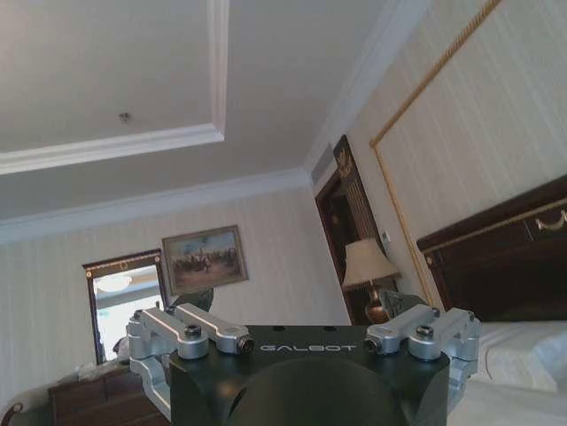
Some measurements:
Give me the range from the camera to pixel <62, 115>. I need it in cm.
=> approx. 239.1 cm
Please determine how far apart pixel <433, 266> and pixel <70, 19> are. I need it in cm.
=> approx. 238.6 cm
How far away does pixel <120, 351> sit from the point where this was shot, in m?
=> approx. 3.032 m
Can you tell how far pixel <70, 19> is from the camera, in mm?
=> approx. 1736 mm
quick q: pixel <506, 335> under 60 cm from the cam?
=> no
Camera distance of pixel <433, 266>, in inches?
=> approx. 81.0 in
